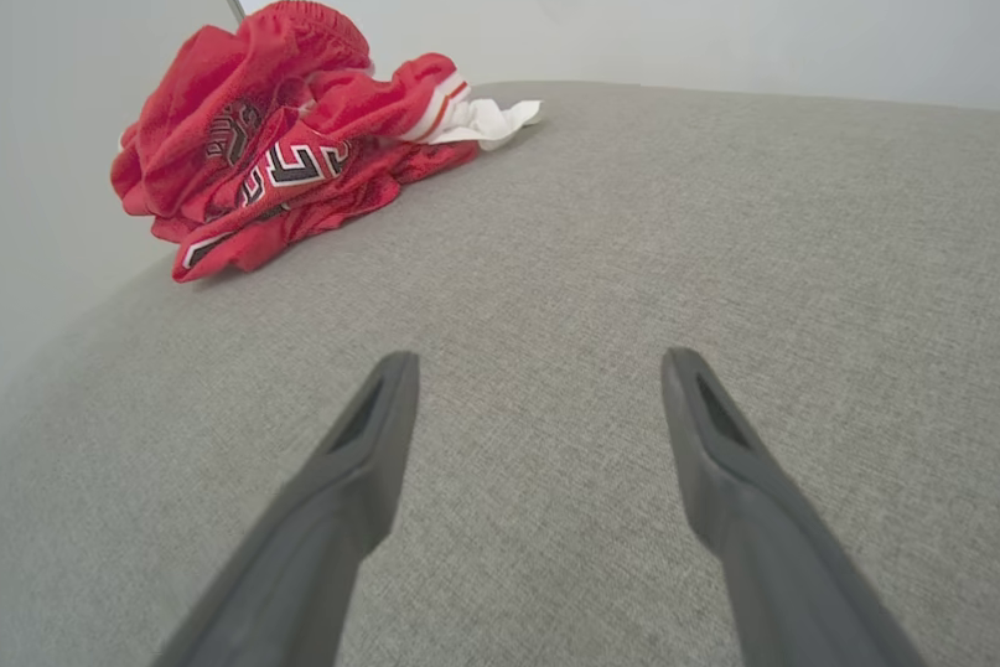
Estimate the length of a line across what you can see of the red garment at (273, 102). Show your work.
True size ≈ 12.3 cm
Opposite edges: (238, 29), (334, 227)
Apparent size = sqrt((334 - 238)^2 + (227 - 29)^2) = 220 px
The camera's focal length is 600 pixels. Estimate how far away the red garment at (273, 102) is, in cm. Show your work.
Depth = focal length * true size / apparent size = 600 * 12.3 / 220 = 33.5 cm
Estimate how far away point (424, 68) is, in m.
0.397
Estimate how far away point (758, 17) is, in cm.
51.1
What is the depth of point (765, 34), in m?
0.517
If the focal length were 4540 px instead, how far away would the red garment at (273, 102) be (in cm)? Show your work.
Depth = focal length * true size / apparent size = 4540 * 12.3 / 220 = 253.8 cm
